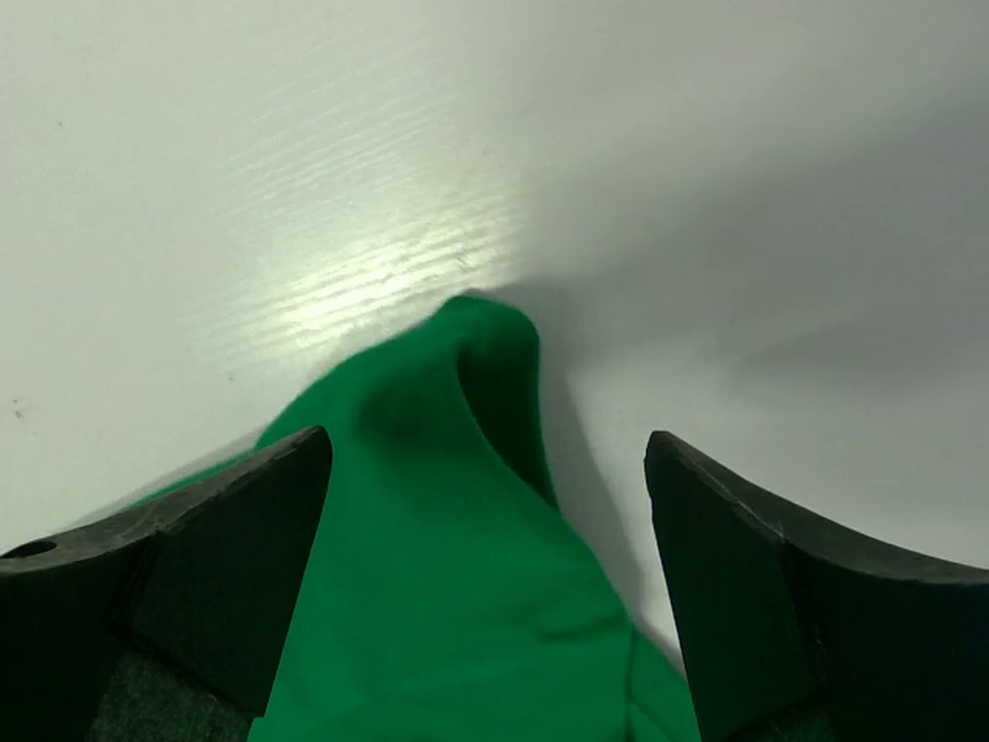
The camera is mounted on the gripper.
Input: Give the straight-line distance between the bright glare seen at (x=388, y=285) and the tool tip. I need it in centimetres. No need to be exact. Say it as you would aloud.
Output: six centimetres
